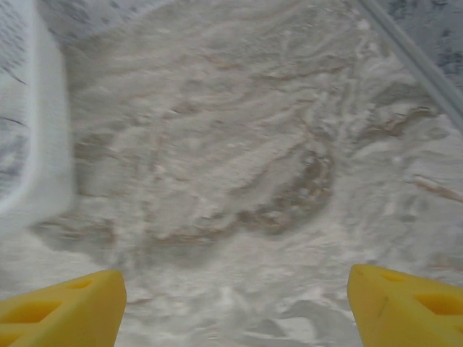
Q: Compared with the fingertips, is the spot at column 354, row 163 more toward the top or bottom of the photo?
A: top
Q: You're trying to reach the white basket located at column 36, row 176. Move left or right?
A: left
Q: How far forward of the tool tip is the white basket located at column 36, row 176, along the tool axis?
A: 14.5 cm
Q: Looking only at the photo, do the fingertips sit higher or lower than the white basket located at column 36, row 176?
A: lower
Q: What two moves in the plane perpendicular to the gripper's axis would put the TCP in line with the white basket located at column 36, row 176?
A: left 16.7 cm and down 3.1 cm
